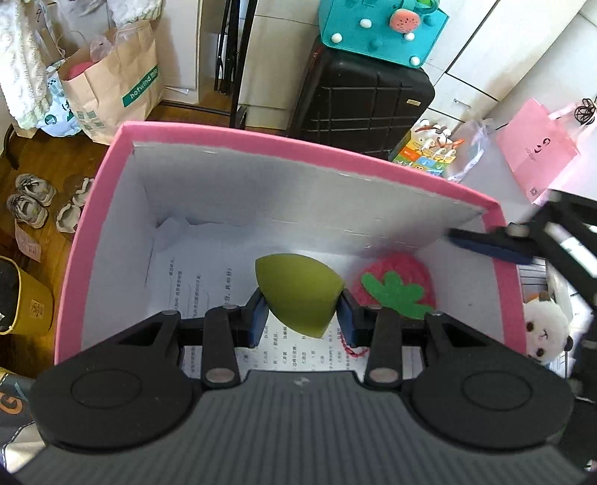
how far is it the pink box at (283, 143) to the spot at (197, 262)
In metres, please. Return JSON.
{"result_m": 0.11}
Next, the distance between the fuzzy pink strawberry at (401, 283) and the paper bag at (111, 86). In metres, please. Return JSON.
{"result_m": 0.81}
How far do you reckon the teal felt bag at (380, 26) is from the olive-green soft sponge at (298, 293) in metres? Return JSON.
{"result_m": 0.67}
